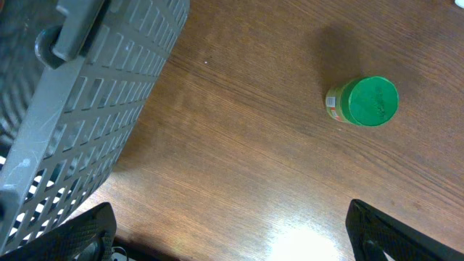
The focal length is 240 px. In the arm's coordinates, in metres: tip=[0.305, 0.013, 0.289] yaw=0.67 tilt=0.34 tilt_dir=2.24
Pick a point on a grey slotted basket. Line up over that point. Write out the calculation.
Grey slotted basket: pixel (92, 93)
Where the gripper would land: (232, 131)
Error right in the picture ≈ -0.110 m
Error up in the picture ≈ 0.051 m
Picture right, in the arm's axes = (cos(yaw), sin(yaw)) = (cos(0.67), sin(0.67)) = (0.784, 0.621)
Picture up, in the arm's axes = (-sin(yaw), cos(yaw)) = (-0.621, 0.784)
Move = error right × picture right + error up × picture up = -0.110 × (0.784, 0.621) + 0.051 × (-0.621, 0.784) = (-0.118, -0.028) m
Target = tip + move = (0.305, 0.013) + (-0.118, -0.028) = (0.187, -0.015) m
Distance to move = √((-0.118)² + (-0.028)²) = 0.121 m
Lined up already (within 0.02 m)? 0.121 ≥ 0.02, so no
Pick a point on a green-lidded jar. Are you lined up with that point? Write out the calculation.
Green-lidded jar: pixel (361, 101)
Where the gripper would land: (232, 131)
Error right in the picture ≈ 0.167 m
Error up in the picture ≈ 0.050 m
Picture right, in the arm's axes = (cos(yaw), sin(yaw)) = (cos(0.67), sin(0.67)) = (0.784, 0.621)
Picture up, in the arm's axes = (-sin(yaw), cos(yaw)) = (-0.621, 0.784)
Move = error right × picture right + error up × picture up = 0.167 × (0.784, 0.621) + 0.050 × (-0.621, 0.784) = (0.100, 0.143) m
Target = tip + move = (0.305, 0.013) + (0.100, 0.143) = (0.405, 0.156) m
Distance to move = √(0.100² + 0.143²) = 0.174 m
Lined up (within 0.02 m)? 0.174 ≥ 0.02, so no
